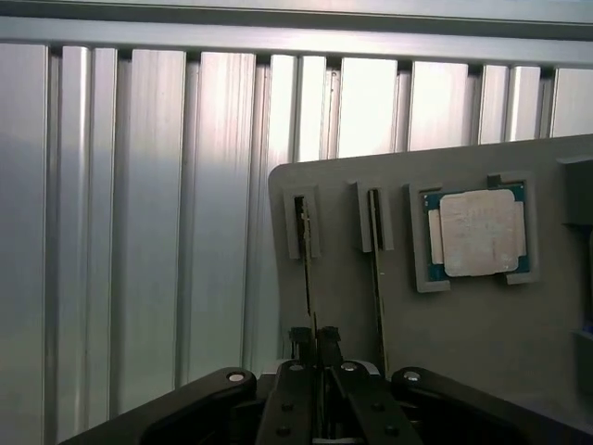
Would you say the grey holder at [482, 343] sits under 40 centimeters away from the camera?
Yes
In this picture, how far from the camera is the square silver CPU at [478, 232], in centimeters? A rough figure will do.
19
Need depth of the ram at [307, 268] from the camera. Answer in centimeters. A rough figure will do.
19
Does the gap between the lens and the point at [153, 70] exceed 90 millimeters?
Yes
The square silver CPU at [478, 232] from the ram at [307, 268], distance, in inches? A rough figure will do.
4
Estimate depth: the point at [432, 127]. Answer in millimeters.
206
